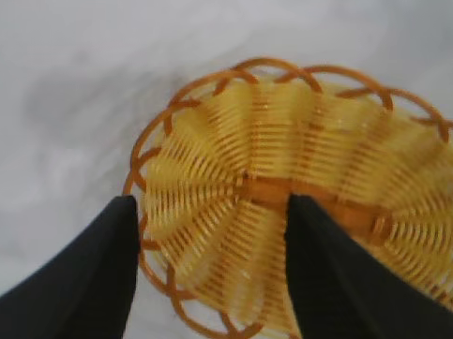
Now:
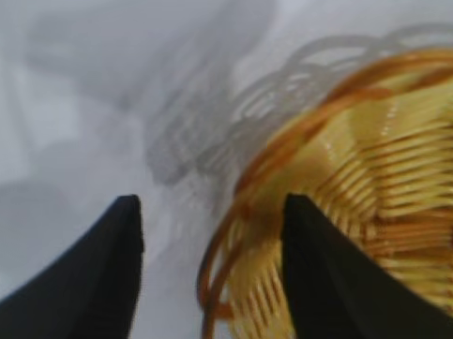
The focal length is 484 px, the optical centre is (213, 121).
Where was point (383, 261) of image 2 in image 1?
[244, 202]
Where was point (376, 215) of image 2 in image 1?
[245, 172]
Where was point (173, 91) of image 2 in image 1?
[145, 74]
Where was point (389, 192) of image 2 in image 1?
[255, 158]
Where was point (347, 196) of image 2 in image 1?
[230, 154]
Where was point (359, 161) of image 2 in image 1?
[240, 134]
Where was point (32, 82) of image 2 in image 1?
[61, 45]
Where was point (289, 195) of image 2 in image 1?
on the gripper
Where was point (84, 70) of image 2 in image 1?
[95, 47]
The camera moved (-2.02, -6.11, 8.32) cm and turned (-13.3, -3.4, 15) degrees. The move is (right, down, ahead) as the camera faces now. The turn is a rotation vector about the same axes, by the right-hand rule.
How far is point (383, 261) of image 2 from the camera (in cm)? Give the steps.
Same point in image 1: (244, 202)
Lens distortion: small
Corrected for the turn = (244, 202) rotated by (13.3, 3.4, -15) degrees = (278, 76)
Shift in y = 76 - 261 = -185 px
Pixels from centre = 76 - 121 = -45 px
Depth = (focal length * move down - pixels from centre * move ahead) / shift = (484 * (-6.11) - (-45) * 8.32) / (-185) = (-2957.24 - (-374.4)) / (-185) = -2582.84 / (-185) = 14.0 cm
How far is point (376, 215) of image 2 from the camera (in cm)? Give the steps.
Same point in image 1: (245, 172)
Lens distortion: small
Corrected for the turn = (245, 172) rotated by (13.3, 3.4, -15) degrees = (271, 46)
Shift in y = 46 - 215 = -169 px
Pixels from centre = 46 - 121 = -75 px
Depth = (focal length * move down - pixels from centre * move ahead) / shift = (484 * (-6.11) - (-75) * 8.32) / (-169) = (-2957.24 - (-624)) / (-169) = -2333.24 / (-169) = 13.8 cm
